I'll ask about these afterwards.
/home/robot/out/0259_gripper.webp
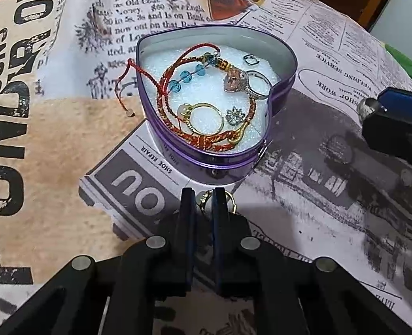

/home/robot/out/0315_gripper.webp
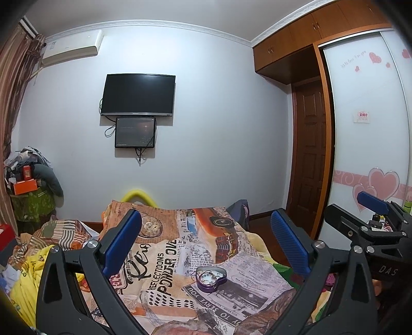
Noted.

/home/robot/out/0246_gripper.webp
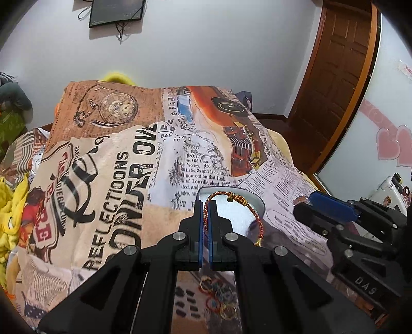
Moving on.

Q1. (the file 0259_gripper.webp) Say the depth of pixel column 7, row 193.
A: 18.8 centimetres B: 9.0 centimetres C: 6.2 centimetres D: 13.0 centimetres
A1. B

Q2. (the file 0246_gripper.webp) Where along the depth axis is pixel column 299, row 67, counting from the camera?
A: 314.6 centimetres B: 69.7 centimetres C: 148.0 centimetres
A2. C

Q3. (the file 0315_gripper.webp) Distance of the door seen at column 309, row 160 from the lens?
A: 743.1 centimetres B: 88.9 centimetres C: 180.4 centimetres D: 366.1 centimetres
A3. C

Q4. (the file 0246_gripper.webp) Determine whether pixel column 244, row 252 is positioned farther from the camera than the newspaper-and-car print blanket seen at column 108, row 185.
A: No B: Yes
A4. A

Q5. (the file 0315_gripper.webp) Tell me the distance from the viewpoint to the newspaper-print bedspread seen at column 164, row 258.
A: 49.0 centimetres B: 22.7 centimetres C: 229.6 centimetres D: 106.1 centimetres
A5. A

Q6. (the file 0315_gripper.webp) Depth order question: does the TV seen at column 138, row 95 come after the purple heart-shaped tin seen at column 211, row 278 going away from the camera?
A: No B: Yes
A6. B

